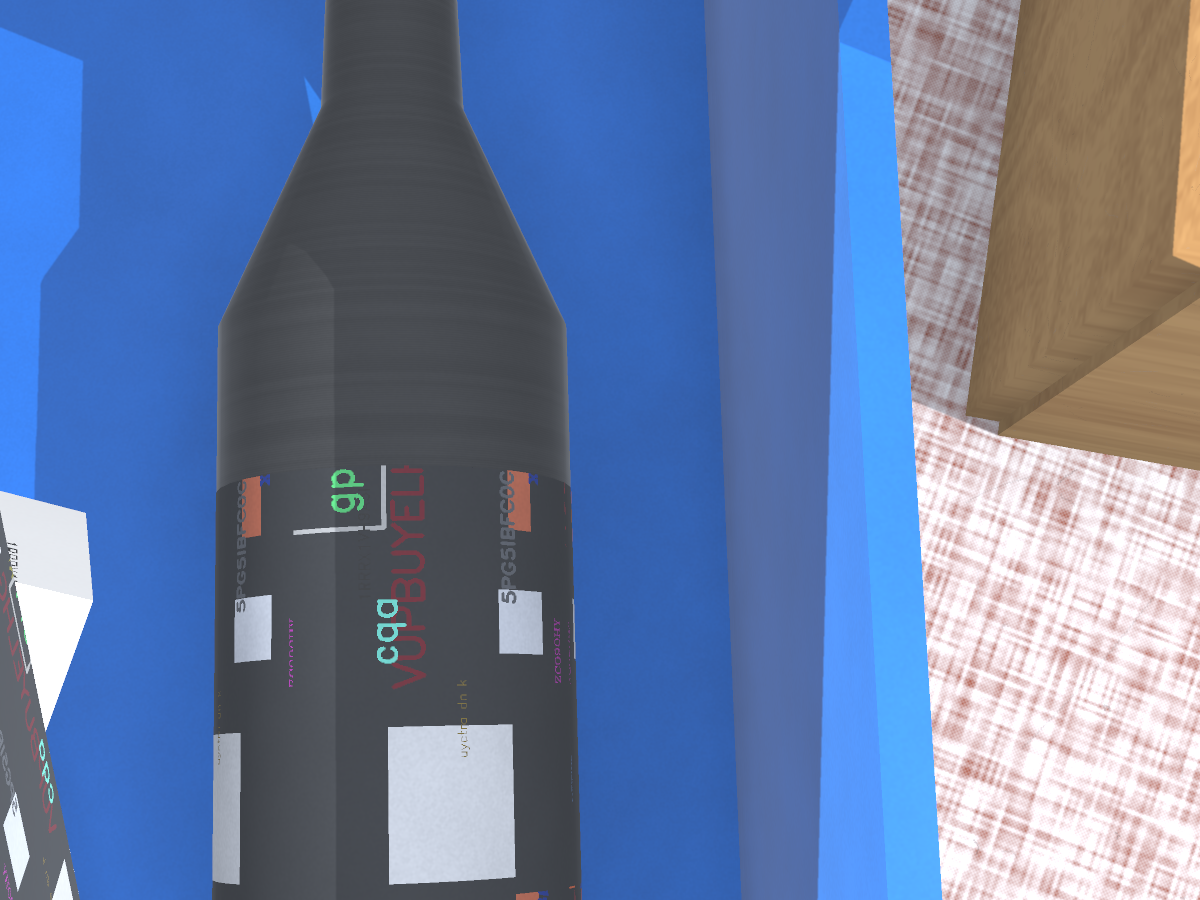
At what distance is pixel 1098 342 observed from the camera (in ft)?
1.146

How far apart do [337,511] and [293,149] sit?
0.417 ft

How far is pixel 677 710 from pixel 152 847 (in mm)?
125

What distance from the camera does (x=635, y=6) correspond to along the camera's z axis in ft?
1.446

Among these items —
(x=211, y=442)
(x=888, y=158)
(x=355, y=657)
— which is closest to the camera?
(x=888, y=158)

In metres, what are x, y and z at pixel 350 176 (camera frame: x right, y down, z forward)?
(-0.052, -0.057, 0.364)

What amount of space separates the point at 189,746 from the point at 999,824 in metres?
0.191

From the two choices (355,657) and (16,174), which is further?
(16,174)

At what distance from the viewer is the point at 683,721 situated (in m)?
0.410

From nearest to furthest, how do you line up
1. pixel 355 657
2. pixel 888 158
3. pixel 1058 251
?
pixel 888 158 → pixel 355 657 → pixel 1058 251

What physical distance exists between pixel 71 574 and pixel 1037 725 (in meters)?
0.235

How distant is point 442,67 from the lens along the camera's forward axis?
0.384 metres

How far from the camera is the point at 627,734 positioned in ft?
1.341

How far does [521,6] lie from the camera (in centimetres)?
43.9

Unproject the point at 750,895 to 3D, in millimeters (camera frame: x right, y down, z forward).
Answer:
(33, 99, 387)

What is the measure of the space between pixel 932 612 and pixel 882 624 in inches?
6.98

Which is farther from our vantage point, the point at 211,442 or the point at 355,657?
the point at 211,442

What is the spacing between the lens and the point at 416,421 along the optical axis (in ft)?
1.126

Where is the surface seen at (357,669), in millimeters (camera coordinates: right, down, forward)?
(-46, 42, 334)

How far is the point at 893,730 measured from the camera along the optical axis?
0.245 meters

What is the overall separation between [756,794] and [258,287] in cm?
15.0

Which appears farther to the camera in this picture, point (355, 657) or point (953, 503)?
point (953, 503)

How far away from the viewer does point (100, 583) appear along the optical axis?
0.409 metres
